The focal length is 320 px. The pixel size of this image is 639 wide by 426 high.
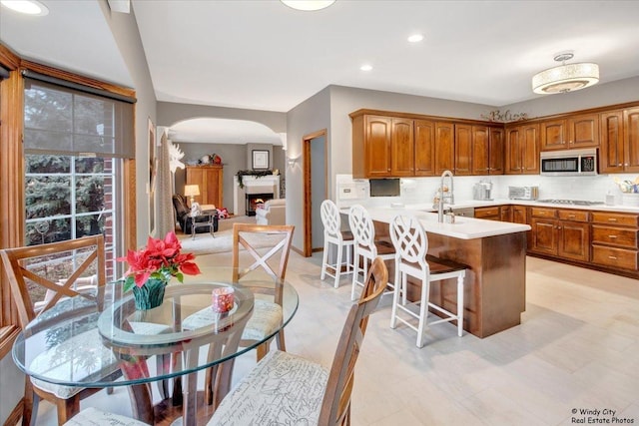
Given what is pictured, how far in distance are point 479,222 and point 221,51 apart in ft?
10.3

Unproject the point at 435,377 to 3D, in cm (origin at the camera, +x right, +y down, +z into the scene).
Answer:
(76, 108, 207)

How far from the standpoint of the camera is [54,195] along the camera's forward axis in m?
2.15

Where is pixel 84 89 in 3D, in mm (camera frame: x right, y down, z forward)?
(-1614, -850, 2182)

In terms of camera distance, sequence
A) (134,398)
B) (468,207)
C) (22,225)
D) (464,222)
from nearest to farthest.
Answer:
1. (134,398)
2. (22,225)
3. (464,222)
4. (468,207)

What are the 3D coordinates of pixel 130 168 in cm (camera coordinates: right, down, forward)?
(-164, -39, 276)

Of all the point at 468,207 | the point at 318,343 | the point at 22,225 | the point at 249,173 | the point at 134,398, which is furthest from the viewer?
the point at 249,173

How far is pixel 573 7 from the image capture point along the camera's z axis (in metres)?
2.57

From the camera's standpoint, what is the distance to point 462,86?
465 centimetres

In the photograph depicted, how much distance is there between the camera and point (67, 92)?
210cm

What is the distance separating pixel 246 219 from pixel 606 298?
29.5ft

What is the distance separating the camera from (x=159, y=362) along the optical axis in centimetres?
117

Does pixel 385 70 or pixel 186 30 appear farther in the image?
pixel 385 70

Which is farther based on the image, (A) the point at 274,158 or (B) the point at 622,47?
(A) the point at 274,158

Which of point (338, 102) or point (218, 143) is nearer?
point (338, 102)

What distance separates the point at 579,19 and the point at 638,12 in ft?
1.33

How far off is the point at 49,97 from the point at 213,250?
13.8 feet

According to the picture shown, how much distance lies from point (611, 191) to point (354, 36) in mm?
4386

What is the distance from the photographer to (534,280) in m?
3.96

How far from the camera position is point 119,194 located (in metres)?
2.74

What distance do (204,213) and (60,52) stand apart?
6.12m

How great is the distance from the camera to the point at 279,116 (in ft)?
20.1

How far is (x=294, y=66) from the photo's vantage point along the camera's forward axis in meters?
3.77
